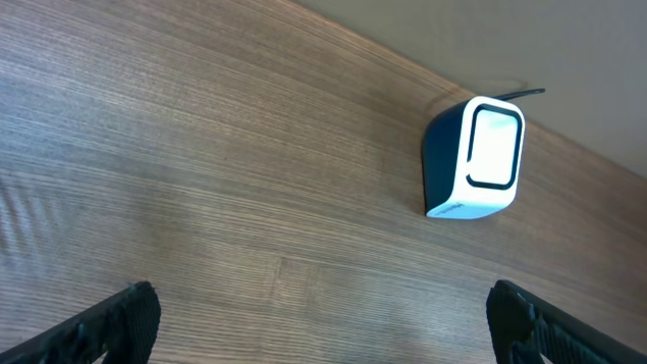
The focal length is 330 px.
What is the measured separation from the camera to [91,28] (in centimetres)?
29.2

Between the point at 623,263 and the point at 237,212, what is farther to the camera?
the point at 623,263

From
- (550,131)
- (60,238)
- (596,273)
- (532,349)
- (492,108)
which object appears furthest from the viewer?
(550,131)

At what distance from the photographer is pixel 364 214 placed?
0.352 meters

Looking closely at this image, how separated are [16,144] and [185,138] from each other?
120 mm

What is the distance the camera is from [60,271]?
0.791 ft

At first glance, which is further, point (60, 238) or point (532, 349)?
point (60, 238)

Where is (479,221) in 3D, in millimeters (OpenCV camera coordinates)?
(196, 50, 413)

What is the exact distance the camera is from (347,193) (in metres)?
0.351

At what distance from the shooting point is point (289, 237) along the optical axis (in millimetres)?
314

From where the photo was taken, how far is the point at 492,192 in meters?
0.344

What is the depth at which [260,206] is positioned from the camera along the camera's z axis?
1.019 feet

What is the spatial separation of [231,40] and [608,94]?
479 mm

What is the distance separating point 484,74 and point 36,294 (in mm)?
520

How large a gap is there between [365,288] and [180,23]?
320 millimetres

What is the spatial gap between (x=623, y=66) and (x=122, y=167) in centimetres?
54.2

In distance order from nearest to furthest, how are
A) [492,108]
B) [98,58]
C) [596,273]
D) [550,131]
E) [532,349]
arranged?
[532,349] → [98,58] → [492,108] → [596,273] → [550,131]

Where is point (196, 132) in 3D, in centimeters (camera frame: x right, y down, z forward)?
(-11.7, -4.6, 30.5)

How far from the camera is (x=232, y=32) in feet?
1.133

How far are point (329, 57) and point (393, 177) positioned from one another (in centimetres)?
15.9

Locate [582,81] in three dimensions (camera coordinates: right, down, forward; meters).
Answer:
(0.329, -0.128, 0.415)

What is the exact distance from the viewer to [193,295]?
0.270 metres

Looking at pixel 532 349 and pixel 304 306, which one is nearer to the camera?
pixel 532 349
